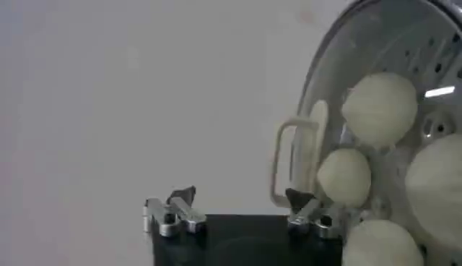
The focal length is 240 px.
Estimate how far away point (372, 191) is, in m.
0.271
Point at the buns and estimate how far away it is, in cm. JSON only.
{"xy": [379, 108], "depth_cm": 22.8}
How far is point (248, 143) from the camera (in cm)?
58.1
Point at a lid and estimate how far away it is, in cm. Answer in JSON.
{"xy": [404, 108], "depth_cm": 22.1}
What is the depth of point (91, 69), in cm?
57.1
